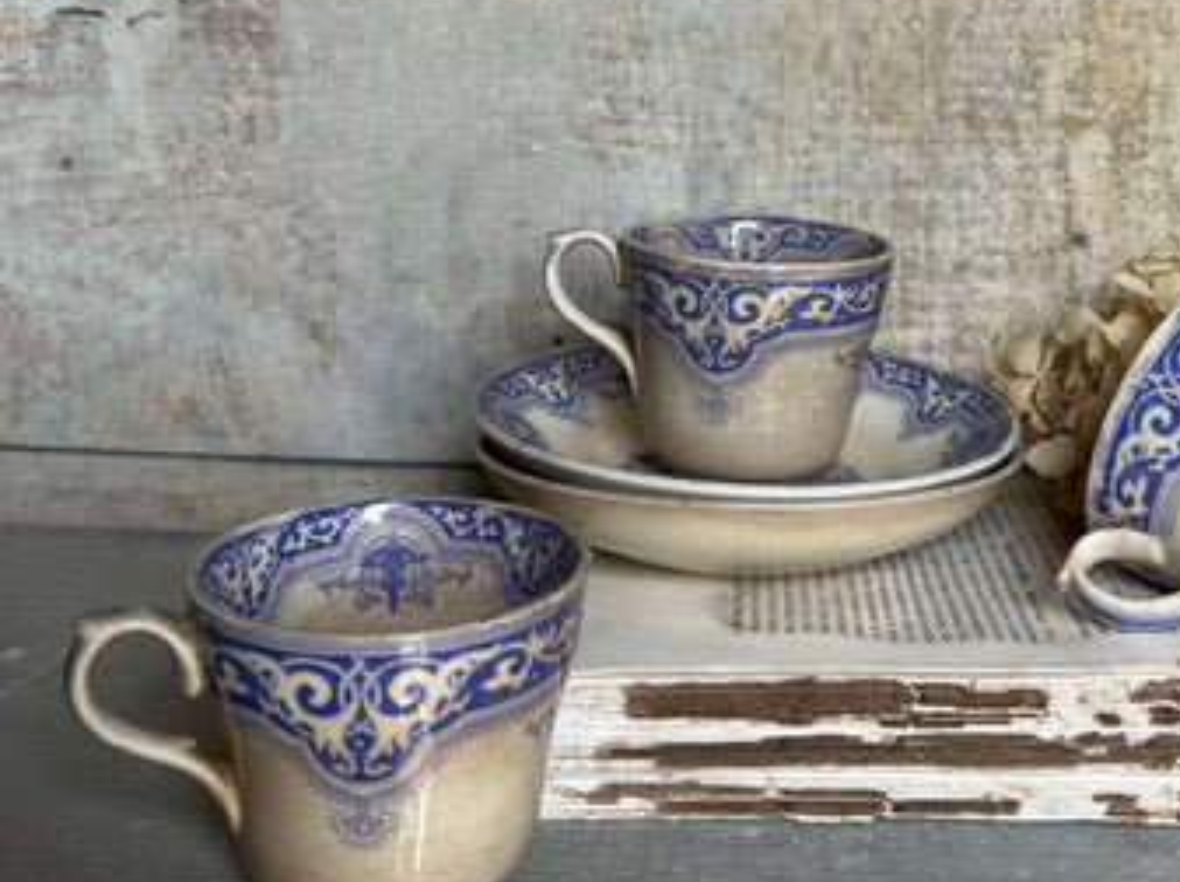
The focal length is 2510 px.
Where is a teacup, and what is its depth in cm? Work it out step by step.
Position in the image: (369, 701)
Edges: (243, 862), (519, 509)
Size in pixels = √((519 - 243)² + (862 - 509)²) = 448 px
True size ≈ 9.3 cm
Depth = focal length × true size / size in pixels = 2510 × 9.3 / 448 = 52.1 cm
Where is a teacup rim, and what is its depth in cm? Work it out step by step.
Position in the image: (386, 638)
Edges: (187, 600), (590, 572)
Size in pixels = √((590 - 187)² + (600 - 572)²) = 404 px
True size ≈ 8.2 cm
Depth = focal length × true size / size in pixels = 2510 × 8.2 / 404 = 50.9 cm
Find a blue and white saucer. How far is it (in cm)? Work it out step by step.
Position in the image: (877, 449)
Edges: (477, 421), (1017, 442)
Size in pixels = √((1017 - 477)² + (442 - 421)²) = 540 px
True size ≈ 15.3 cm
Depth = focal length × true size / size in pixels = 2510 × 15.3 / 540 = 71.1 cm
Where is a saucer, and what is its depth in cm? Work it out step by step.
Position in the image: (751, 519)
Edges: (505, 498), (975, 512)
Size in pixels = √((975 - 505)² + (512 - 498)²) = 470 px
True size ≈ 11.8 cm
Depth = focal length × true size / size in pixels = 2510 × 11.8 / 470 = 63.0 cm
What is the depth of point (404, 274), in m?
0.770
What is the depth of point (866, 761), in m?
0.592
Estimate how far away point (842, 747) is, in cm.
59.1
